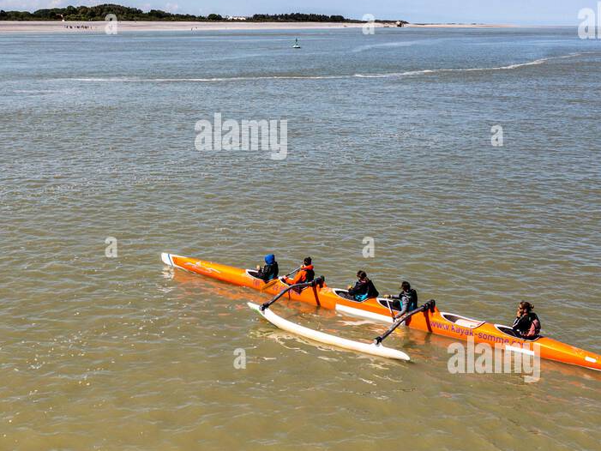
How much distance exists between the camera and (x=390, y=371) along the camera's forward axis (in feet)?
55.2

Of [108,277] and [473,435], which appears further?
[108,277]

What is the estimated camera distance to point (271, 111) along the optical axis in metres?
54.5

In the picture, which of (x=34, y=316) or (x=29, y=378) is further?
(x=34, y=316)

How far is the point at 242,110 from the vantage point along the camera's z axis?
55190mm

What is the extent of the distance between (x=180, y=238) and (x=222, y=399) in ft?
34.1

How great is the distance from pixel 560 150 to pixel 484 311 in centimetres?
2508

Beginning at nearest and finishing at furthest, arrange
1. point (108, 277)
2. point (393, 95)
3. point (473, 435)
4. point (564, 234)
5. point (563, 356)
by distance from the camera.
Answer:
point (473, 435), point (563, 356), point (108, 277), point (564, 234), point (393, 95)

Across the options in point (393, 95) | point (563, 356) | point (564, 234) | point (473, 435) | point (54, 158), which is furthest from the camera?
point (393, 95)

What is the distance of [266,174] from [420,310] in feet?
55.3

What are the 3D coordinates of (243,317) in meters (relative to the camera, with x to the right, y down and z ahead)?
(-1.82, 2.86, 19.09)

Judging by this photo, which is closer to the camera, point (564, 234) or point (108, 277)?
point (108, 277)

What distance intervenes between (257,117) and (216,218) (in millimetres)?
26082

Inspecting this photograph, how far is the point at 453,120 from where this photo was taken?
51029 mm

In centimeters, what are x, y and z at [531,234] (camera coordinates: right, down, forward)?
(933, 30, 2577)

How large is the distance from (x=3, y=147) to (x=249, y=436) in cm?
3097

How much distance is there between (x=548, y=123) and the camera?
5023 cm

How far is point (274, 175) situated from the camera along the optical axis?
33402 millimetres

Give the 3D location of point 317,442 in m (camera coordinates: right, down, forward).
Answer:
(0.33, 4.74, 13.75)

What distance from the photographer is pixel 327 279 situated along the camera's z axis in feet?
70.9

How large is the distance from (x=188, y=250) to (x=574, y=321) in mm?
13259

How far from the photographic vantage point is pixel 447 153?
3916 centimetres

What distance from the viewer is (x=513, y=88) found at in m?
73.6
